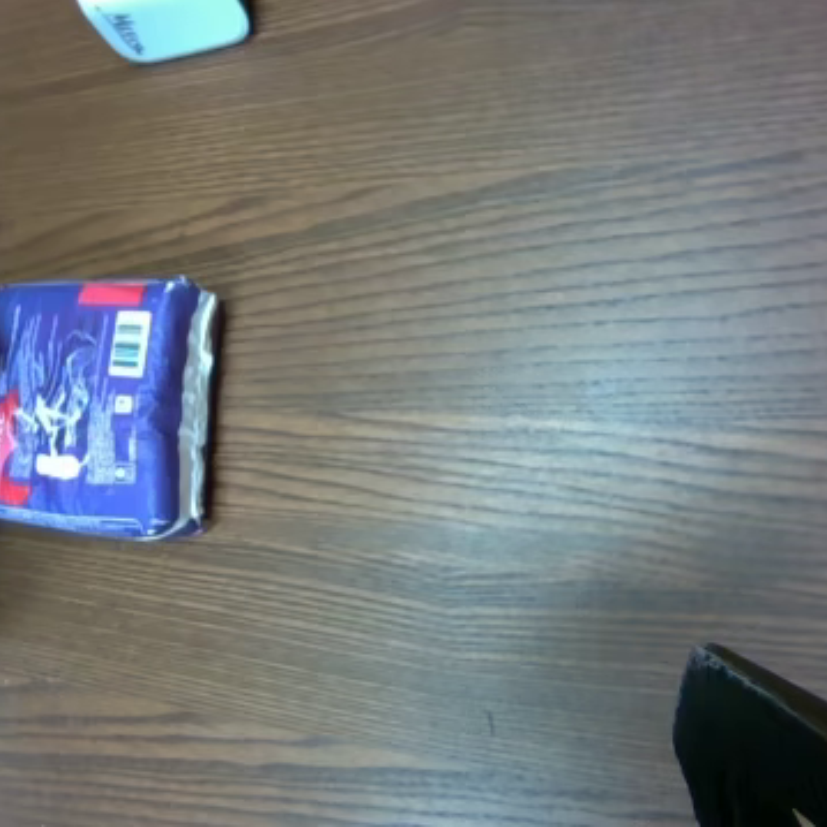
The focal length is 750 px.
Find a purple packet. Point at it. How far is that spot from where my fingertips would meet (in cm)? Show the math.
Where the fingertips would meet: pixel (309, 683), depth ≈ 9.5 cm
Purple packet: pixel (100, 351), depth ≈ 37.5 cm
Ahead = object depth − fingertip depth = 37.5 − 9.5 = 28.0 cm
Right of the fingertips ≈ -10.6 cm
Down from the fingertips ≈ -6.4 cm
Distance = √(ahead² + right² + down²) = √(28.0² + (-10.6)² + (-6.4)²) = 30.6 cm
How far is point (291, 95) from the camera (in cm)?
41.9
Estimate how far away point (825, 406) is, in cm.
31.0
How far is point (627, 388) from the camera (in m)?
0.34
